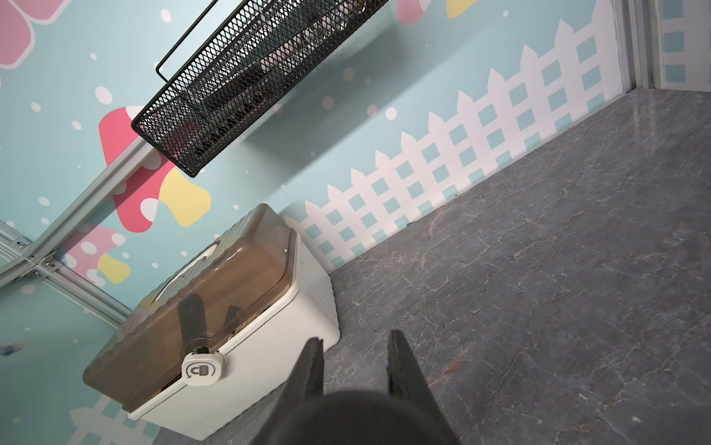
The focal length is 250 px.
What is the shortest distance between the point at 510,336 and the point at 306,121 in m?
0.442

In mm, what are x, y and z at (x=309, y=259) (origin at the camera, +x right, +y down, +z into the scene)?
(-78, 77, 474)

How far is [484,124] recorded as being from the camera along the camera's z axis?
1.614 ft

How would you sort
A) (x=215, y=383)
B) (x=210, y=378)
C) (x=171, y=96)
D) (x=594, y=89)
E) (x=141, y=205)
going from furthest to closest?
(x=141, y=205) > (x=594, y=89) > (x=215, y=383) > (x=210, y=378) > (x=171, y=96)

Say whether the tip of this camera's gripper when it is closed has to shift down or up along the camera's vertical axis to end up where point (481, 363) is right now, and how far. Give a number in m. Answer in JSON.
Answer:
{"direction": "down", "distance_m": 0.102}

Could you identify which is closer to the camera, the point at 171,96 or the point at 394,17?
the point at 171,96

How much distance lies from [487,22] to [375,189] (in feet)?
1.082

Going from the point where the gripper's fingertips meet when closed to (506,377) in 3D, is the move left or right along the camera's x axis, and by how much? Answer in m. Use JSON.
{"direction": "right", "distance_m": 0.155}

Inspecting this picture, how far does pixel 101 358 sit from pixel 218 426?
20.9cm

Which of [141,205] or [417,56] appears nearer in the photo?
[417,56]

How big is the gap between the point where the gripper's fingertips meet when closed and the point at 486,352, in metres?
0.255

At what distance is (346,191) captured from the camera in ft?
1.776

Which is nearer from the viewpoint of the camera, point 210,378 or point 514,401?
point 514,401

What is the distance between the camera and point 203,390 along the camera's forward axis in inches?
14.82

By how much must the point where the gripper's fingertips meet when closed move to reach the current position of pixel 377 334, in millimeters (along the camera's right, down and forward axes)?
(38, 120, 289)

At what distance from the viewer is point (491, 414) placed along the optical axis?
0.241m

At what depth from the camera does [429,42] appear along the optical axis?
42.6 cm

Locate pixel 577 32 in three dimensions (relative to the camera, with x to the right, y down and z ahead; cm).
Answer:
(39.7, -29.6, 43.0)

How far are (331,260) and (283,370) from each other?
0.260 meters

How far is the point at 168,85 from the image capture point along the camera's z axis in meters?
0.272

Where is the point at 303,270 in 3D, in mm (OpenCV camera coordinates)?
(-77, 85, 417)

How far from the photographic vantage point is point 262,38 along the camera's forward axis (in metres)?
0.269

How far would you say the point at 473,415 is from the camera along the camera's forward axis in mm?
248

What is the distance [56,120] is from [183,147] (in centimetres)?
37.9

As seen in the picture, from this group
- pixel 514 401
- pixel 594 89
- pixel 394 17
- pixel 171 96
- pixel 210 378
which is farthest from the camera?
pixel 594 89

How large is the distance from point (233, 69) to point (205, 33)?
0.207 m

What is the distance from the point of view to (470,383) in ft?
0.880
